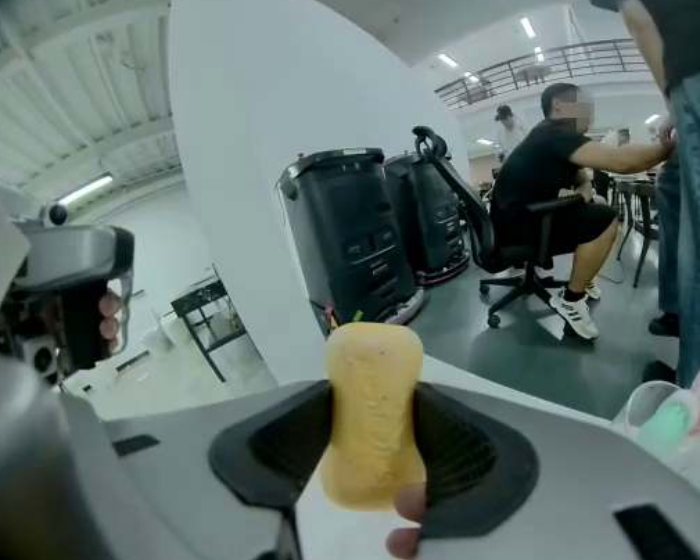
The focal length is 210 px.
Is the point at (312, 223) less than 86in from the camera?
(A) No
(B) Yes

(B)

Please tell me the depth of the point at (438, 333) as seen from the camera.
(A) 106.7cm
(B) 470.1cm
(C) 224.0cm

(A)

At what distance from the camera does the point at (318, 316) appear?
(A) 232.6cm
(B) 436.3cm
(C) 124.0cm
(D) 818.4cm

(C)

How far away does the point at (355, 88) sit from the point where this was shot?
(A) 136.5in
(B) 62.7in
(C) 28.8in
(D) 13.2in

(B)

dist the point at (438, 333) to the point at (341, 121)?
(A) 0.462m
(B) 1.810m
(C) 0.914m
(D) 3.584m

(B)

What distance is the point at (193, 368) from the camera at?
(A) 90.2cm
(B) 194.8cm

(B)

